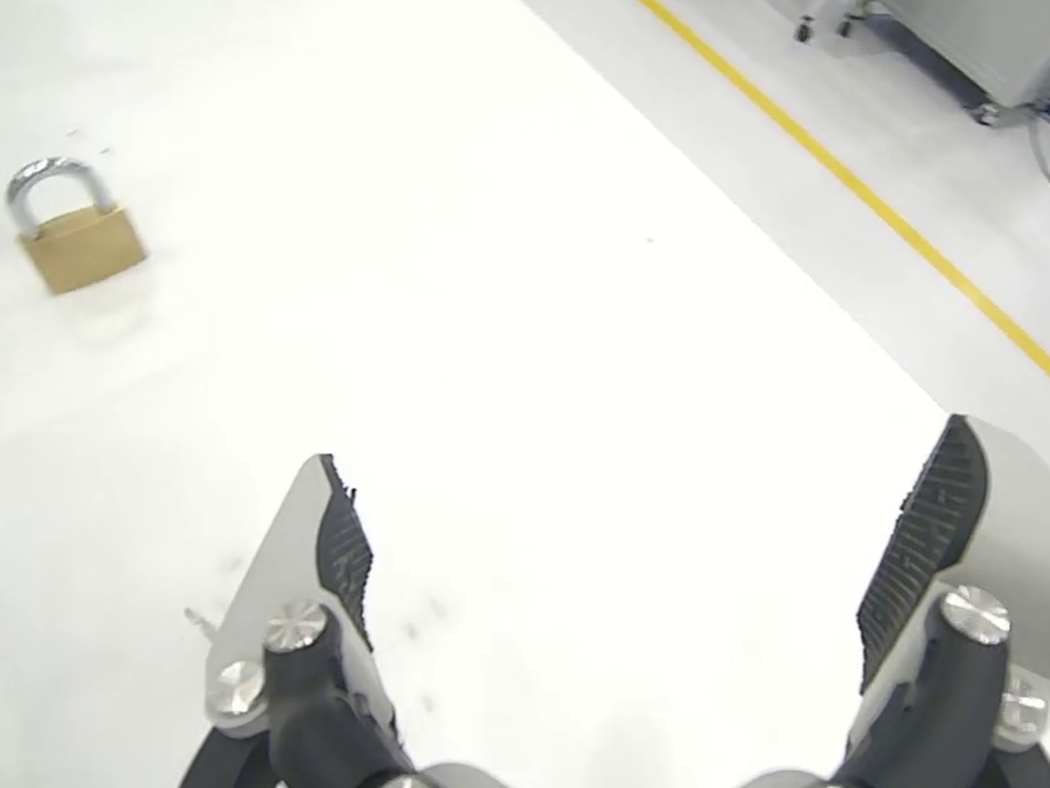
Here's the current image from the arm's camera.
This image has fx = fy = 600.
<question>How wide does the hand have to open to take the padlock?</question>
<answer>45 millimetres</answer>
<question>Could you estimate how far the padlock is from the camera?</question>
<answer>254 millimetres</answer>
